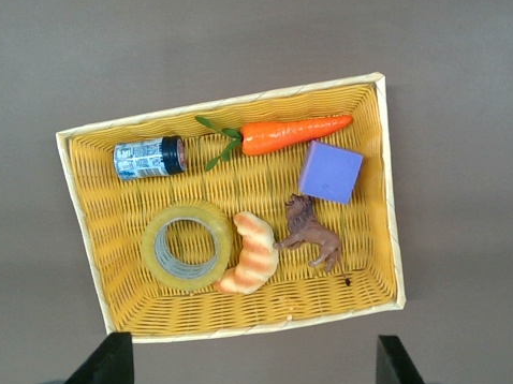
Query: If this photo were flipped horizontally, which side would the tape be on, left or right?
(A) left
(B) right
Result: (B)
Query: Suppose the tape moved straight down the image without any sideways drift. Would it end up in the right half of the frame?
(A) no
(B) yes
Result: (A)
